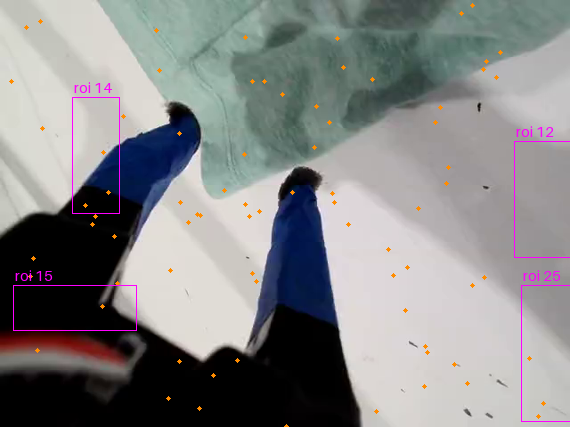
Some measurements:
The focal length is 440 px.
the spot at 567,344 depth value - 0.167 metres
